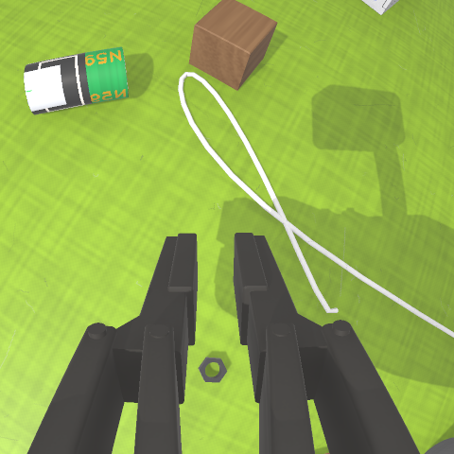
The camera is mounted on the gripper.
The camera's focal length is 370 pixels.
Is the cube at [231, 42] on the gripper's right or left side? To center on the cube at [231, 42], the arm must translate right.
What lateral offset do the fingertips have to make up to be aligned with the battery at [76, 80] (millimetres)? The lateral shift required before the jaws line up with the battery at [76, 80] is 79 mm to the left.
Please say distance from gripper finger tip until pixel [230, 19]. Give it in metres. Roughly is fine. Pixel [230, 19] lies roughly 0.16 m from the fingertips.
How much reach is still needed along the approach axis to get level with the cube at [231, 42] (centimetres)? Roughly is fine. The cube at [231, 42] lies ahead of the gripper tips, along the gripper axis, by 10 cm.
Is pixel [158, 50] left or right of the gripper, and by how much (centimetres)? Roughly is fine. Laterally, pixel [158, 50] lies away from the gripper tips by 4 cm to the left.
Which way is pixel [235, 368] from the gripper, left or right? Relative to the gripper, pixel [235, 368] is on the right.
